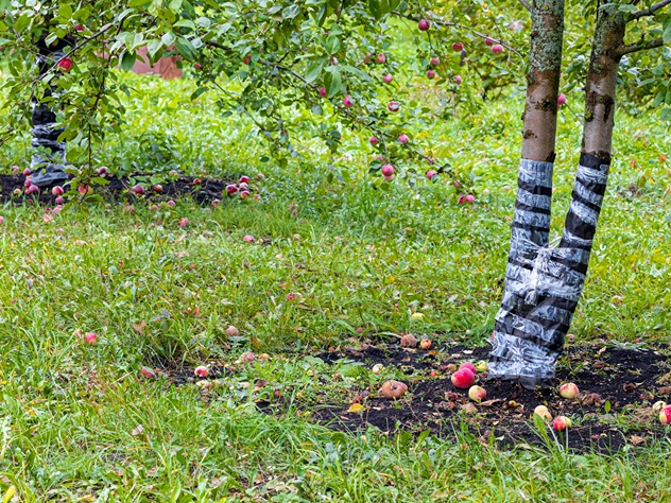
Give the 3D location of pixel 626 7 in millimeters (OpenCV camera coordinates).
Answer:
(839, -702, 4554)

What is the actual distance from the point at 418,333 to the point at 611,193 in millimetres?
5973

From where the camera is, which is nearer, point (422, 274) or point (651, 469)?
point (651, 469)

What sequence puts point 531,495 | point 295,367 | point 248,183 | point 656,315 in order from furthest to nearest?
point 248,183 → point 656,315 → point 295,367 → point 531,495

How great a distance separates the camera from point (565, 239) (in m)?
5.89

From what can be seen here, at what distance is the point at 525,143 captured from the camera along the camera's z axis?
6.15m

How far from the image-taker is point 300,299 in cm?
765

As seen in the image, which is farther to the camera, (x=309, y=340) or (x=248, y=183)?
(x=248, y=183)

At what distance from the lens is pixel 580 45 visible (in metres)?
7.17

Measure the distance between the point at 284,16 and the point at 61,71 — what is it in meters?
1.66

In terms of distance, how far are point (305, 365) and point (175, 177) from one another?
5.40 m

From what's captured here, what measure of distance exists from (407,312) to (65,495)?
335cm

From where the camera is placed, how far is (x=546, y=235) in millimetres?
6234

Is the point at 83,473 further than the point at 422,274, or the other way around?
the point at 422,274

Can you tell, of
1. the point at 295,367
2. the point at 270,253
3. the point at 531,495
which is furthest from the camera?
the point at 270,253

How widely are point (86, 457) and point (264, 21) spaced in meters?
2.12

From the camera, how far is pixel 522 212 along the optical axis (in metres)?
6.17

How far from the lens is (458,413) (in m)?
5.59

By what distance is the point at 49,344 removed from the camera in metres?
6.20

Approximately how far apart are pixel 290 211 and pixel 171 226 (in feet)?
4.03

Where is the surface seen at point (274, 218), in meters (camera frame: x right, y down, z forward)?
(-0.41, -0.23, 10.69)

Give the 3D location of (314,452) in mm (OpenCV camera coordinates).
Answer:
(-64, 620, 4889)

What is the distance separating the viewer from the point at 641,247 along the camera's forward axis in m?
10.1
